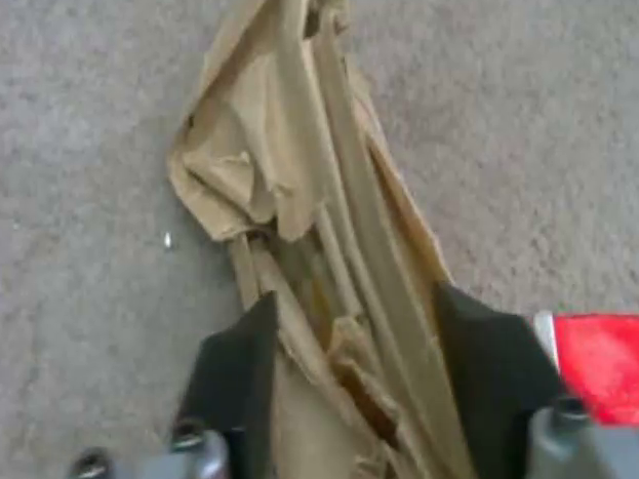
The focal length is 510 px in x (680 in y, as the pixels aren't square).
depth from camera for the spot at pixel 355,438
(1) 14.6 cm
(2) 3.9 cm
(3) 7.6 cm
(1) 14.6 cm
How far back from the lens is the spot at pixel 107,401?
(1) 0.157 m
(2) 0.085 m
(1) 0.157 m
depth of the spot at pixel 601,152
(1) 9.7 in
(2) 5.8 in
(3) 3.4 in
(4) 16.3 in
(1) 9.7 in
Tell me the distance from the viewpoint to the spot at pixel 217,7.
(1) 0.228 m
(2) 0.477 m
(1) 0.228 m
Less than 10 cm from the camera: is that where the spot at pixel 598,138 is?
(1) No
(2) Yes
(1) No
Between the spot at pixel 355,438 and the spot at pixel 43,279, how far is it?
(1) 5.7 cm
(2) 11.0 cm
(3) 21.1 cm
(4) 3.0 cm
(2) 11.0 cm
